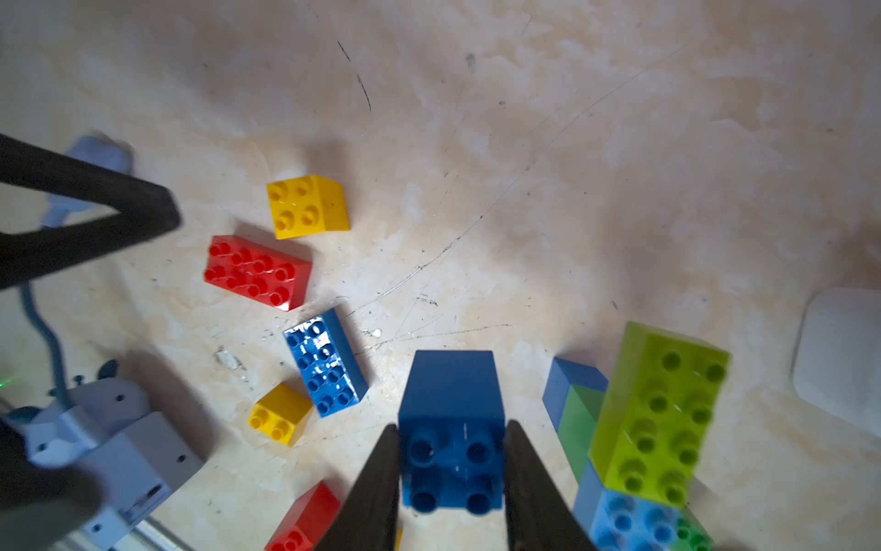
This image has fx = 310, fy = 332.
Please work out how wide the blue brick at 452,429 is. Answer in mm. 31
